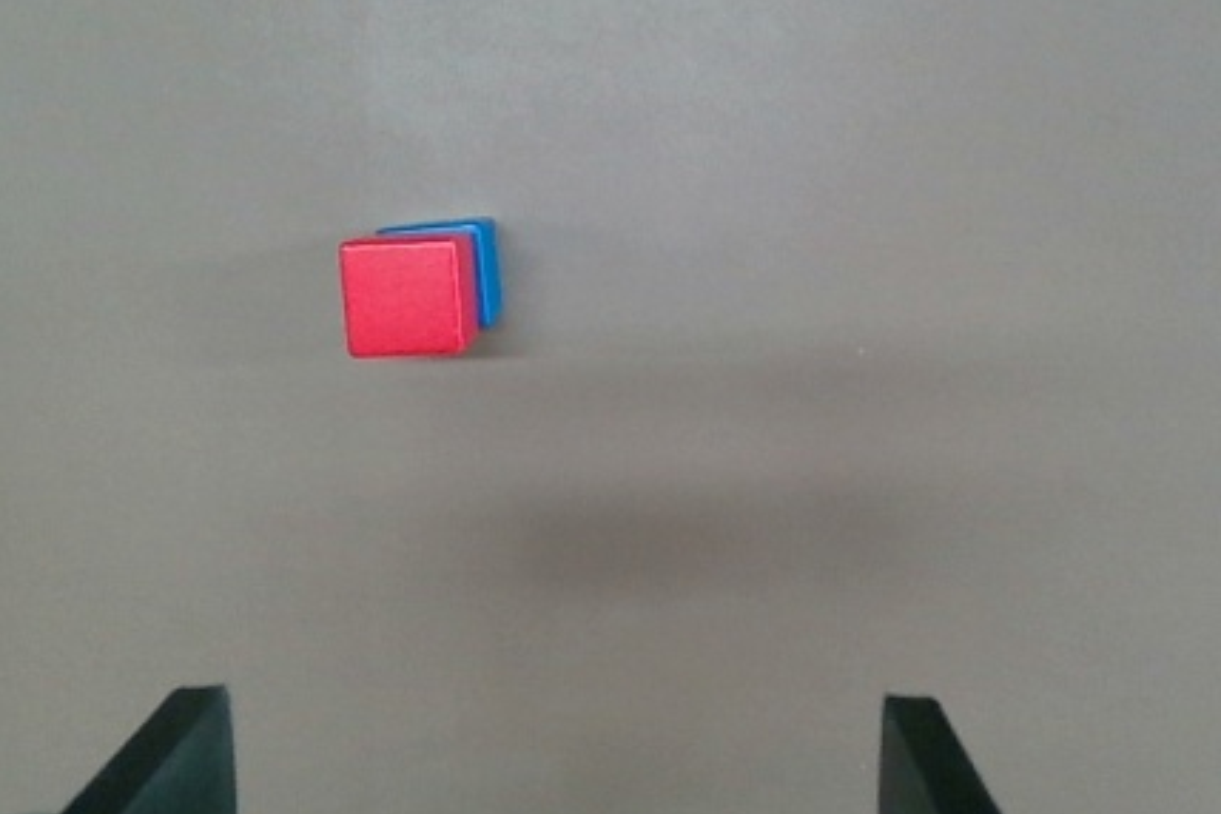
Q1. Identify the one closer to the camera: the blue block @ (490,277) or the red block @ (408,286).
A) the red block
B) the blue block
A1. A) the red block

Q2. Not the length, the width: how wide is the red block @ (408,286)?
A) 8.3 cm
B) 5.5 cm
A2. B) 5.5 cm

